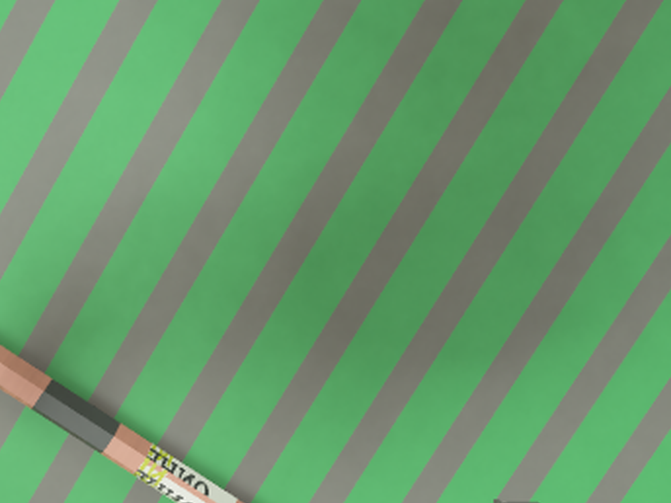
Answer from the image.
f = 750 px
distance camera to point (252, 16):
195 mm
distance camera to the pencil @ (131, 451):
191 mm
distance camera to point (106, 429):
190 mm
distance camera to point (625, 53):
215 mm
